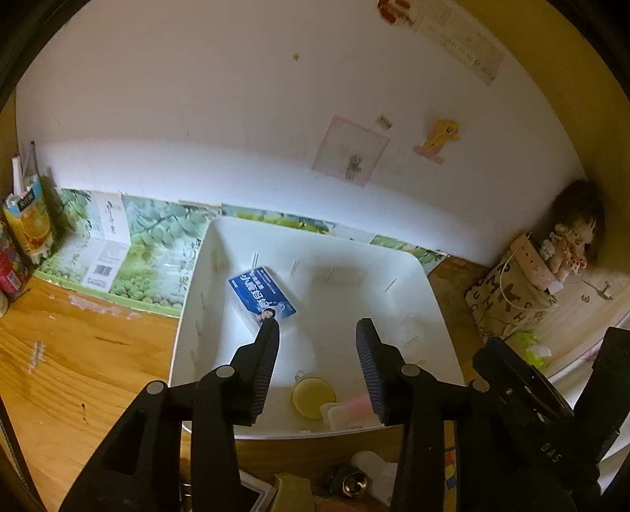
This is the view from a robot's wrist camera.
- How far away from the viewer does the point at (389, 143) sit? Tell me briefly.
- Its depth is about 24.3 cm.
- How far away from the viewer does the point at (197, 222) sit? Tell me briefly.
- Its depth is about 29.2 cm.
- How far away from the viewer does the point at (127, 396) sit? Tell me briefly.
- Its depth is about 17.5 cm.
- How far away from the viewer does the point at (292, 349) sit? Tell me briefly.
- Its depth is about 29.1 cm.
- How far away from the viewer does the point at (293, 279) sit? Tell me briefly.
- Its depth is about 36.6 cm.
